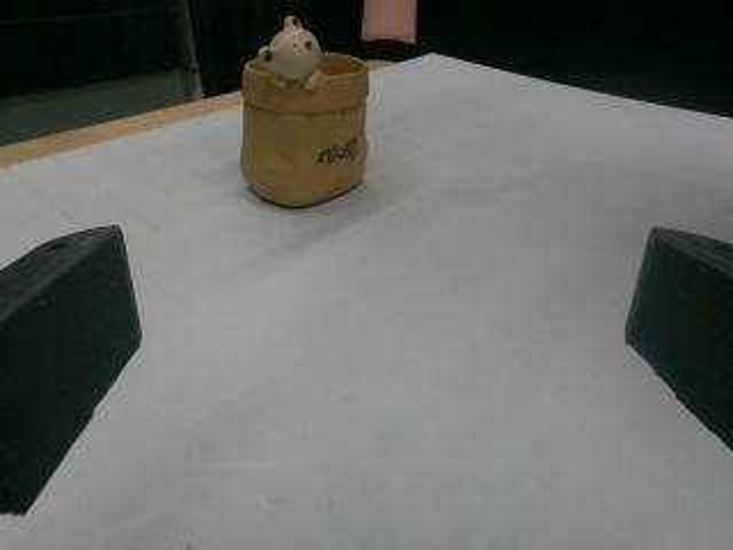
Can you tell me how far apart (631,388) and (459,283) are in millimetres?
91

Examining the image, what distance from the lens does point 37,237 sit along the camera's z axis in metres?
0.275

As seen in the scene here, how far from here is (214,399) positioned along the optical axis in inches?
7.43

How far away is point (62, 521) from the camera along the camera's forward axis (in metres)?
0.148

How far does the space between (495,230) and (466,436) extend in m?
0.155

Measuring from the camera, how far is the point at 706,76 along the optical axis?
0.565m

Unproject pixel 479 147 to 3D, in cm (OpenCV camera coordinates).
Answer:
(9.3, -10.5, 41.1)

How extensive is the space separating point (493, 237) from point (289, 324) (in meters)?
0.138

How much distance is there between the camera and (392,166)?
1.222 ft

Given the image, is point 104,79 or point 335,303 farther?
point 104,79

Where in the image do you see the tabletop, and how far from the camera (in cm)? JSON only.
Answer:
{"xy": [445, 379], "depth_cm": 20.3}

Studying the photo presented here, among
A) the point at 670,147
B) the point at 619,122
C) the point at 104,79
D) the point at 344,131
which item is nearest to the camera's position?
the point at 344,131

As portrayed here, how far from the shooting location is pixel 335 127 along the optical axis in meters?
0.295

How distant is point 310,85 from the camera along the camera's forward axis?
273 mm

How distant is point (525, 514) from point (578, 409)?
0.054 metres

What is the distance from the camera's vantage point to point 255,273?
0.841 feet

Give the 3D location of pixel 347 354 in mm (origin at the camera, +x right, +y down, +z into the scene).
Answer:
(-8, 34, 212)

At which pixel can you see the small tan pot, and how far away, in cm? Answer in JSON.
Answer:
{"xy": [303, 136], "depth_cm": 28.7}
